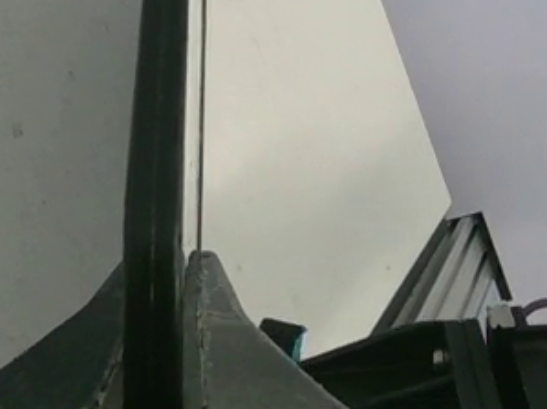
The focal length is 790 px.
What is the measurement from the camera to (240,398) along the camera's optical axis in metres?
0.080

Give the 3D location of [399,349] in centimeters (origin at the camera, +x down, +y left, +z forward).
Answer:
(4.4, -3.8, 24.7)

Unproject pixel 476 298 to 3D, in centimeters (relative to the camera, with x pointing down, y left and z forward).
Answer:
(8.2, -17.5, 71.5)

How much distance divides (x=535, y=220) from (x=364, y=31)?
9.74 inches

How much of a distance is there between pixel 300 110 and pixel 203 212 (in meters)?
0.146

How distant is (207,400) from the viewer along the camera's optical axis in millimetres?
79

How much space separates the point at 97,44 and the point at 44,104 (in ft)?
0.162

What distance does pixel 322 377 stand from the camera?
252 millimetres

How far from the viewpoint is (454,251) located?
702 mm

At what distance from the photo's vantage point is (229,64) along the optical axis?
430mm

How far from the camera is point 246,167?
1.370 feet

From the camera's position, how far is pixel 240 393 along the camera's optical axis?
0.082 m

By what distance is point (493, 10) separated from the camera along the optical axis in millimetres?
695

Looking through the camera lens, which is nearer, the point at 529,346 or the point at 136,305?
the point at 136,305

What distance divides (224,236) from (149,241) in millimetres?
287

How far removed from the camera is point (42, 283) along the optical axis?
0.898 ft

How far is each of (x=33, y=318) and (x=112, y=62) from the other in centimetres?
12.4

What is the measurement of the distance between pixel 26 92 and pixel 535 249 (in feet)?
1.893

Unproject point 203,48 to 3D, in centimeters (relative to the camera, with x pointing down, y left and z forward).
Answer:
(-8.1, 3.7, 40.8)
